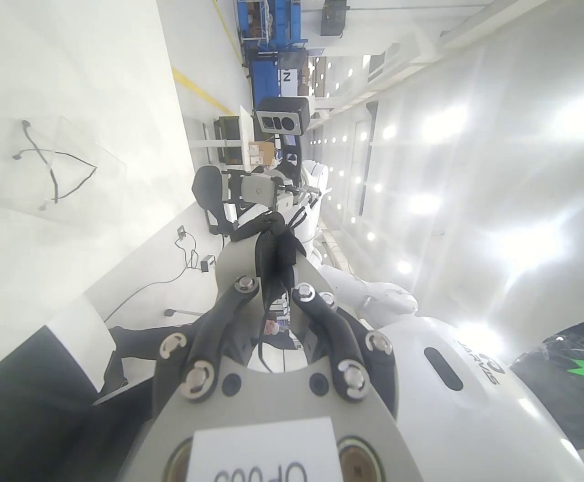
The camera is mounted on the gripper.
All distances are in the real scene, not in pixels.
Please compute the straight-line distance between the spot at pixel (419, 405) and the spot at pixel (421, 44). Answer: 594.9 cm
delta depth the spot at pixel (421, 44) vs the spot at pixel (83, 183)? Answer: 364.8 cm
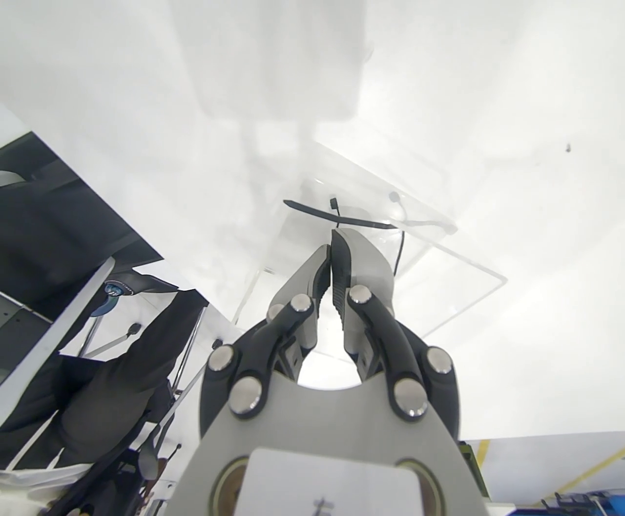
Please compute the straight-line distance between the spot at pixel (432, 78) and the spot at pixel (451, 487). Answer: 12.3 cm
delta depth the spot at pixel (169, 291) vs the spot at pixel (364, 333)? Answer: 58.5 cm
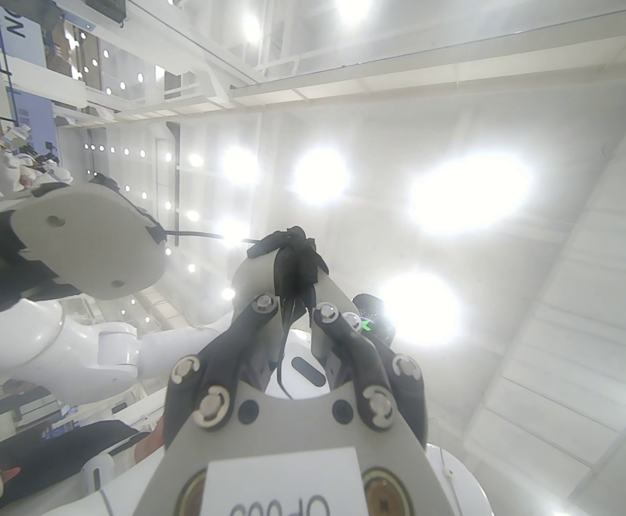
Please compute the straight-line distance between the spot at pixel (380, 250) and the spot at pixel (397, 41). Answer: 321.7 cm
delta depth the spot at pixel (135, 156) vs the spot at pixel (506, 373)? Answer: 206.0 cm
